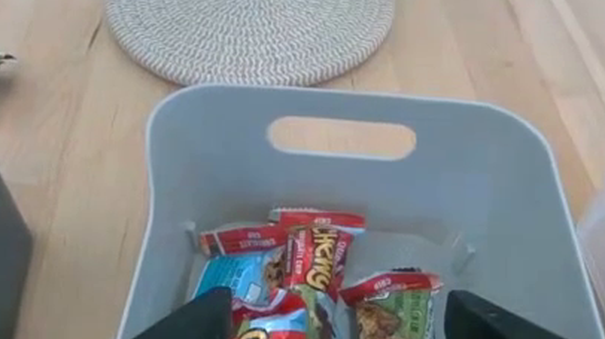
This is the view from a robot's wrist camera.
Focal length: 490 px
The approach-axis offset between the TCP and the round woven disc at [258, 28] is 0.242 meters.
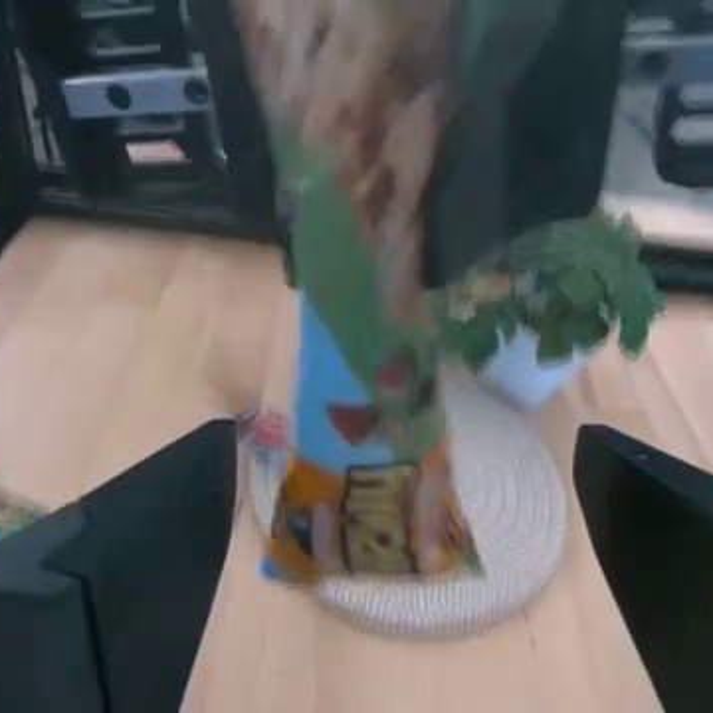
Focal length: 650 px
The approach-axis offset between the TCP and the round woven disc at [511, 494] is 0.248 meters.
